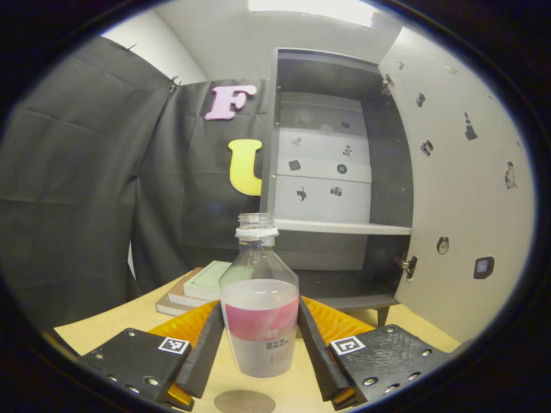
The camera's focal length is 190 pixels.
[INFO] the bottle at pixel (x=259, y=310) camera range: 3.9 in
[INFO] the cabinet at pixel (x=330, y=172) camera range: 26.2 in
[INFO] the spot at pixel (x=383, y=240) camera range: 19.5 in
